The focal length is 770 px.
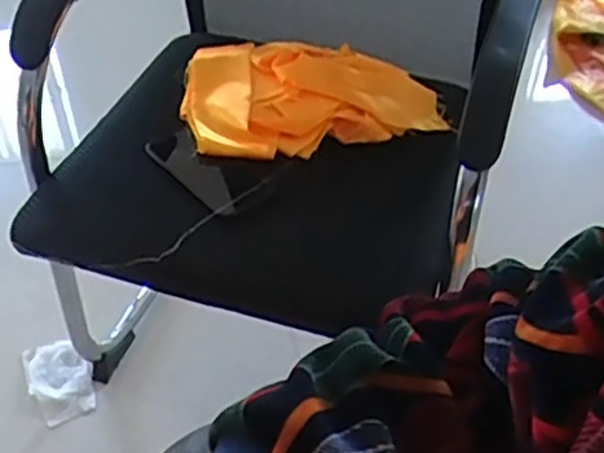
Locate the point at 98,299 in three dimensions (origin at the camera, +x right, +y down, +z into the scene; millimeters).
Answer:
(-330, 119, 1264)

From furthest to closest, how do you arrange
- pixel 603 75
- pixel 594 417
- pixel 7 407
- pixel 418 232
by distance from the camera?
1. pixel 603 75
2. pixel 7 407
3. pixel 418 232
4. pixel 594 417

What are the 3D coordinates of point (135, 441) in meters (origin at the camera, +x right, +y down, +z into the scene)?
(-0.252, 0.325, 1.171)

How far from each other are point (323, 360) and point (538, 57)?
2139mm

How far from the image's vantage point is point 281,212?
841 millimetres

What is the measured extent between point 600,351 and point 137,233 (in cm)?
65.0

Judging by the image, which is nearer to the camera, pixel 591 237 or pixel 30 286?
pixel 591 237

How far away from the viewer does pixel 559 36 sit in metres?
1.915

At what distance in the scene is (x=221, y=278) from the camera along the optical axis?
2.656 ft

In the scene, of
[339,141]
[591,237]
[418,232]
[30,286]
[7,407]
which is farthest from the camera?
[30,286]

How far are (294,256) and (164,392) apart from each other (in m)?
0.470

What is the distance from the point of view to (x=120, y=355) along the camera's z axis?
3.957ft

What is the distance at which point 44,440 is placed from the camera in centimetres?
113.6

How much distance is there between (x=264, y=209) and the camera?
854 millimetres

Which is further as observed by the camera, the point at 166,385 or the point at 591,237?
the point at 166,385

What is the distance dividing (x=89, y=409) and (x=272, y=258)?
50.4cm

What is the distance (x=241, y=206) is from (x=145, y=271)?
0.416 ft

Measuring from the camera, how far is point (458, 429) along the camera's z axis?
1.128 feet

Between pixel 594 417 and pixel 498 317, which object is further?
pixel 498 317

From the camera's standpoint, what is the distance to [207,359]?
119.2 centimetres

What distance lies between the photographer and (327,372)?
0.349 meters

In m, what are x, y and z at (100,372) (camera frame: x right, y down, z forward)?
(-0.310, 0.224, 1.196)

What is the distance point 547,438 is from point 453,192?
0.506m
